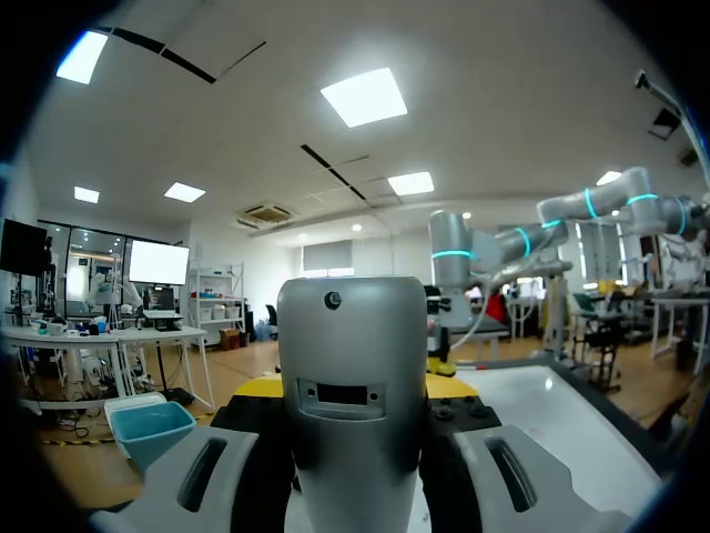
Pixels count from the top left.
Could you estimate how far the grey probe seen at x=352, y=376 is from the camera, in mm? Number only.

66

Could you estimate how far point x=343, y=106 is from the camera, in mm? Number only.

1617

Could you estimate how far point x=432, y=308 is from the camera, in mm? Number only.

525

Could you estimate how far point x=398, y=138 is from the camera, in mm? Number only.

2204

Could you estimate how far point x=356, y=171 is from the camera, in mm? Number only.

2923

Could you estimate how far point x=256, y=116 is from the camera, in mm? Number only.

1655

